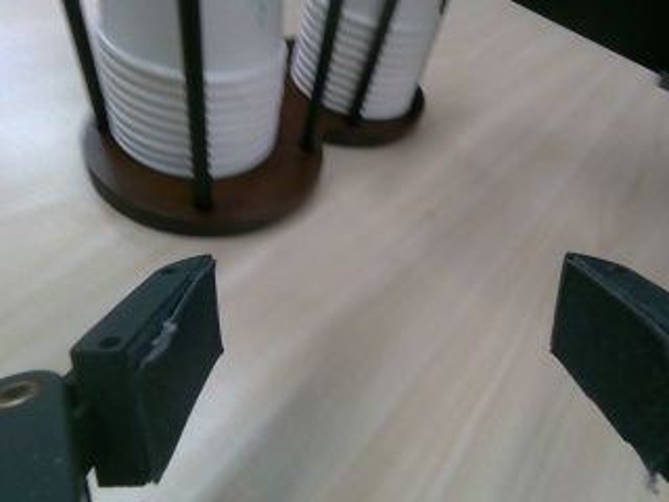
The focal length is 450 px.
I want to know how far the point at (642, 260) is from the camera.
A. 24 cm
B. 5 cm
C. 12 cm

A

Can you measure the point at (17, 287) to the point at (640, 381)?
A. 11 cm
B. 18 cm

B

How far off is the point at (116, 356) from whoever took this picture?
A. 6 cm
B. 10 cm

A

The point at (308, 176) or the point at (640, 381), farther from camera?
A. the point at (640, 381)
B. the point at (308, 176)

B

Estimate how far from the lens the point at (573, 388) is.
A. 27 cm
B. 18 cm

B

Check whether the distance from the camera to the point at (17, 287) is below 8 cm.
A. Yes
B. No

B

